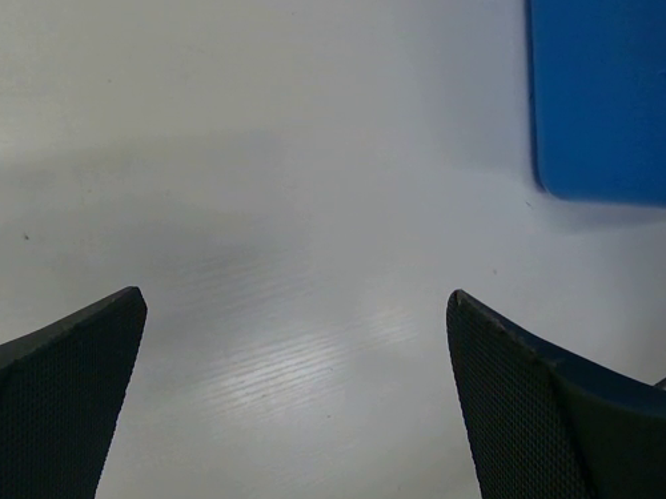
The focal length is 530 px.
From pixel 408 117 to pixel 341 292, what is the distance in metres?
0.137

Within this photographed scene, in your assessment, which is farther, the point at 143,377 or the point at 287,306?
the point at 287,306

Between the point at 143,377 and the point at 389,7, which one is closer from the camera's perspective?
the point at 143,377

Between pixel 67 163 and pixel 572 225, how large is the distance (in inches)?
17.39

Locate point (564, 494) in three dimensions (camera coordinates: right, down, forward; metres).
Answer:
(0.035, 0.037, 0.080)

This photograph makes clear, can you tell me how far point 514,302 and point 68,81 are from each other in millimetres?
385

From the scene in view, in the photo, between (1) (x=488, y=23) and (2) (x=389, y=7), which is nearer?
(2) (x=389, y=7)

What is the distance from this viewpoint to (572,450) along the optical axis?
0.077 meters

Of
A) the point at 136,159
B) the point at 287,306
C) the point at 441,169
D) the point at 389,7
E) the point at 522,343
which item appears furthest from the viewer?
the point at 441,169

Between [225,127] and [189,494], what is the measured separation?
0.718 ft

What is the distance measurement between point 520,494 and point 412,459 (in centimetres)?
33.6

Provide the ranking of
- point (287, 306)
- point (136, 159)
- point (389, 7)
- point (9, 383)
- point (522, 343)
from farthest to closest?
point (389, 7) → point (287, 306) → point (136, 159) → point (522, 343) → point (9, 383)

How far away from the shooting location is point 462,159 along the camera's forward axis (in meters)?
0.418

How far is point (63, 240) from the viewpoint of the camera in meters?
0.260

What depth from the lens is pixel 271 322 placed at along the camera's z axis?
1.086ft

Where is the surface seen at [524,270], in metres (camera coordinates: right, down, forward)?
(0.170, 0.019, 0.471)

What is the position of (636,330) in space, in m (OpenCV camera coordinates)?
(0.336, 0.090, 0.590)

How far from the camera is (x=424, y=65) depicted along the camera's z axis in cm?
38.9

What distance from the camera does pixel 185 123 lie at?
29.1cm

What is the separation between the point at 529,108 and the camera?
1.512ft

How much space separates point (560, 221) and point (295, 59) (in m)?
0.306

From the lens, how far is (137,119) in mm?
276

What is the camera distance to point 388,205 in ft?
1.241
